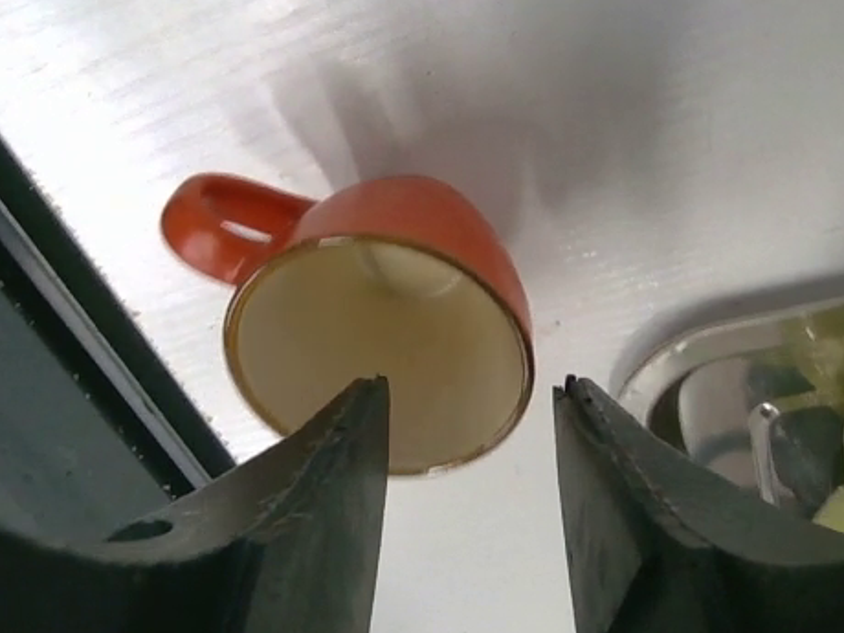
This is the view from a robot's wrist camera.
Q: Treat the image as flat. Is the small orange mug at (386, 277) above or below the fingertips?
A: In the image, the small orange mug at (386, 277) is above the fingertips.
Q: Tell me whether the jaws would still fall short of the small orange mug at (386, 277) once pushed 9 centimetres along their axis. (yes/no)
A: no
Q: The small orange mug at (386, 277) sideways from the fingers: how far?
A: Something like 2.3 centimetres left.
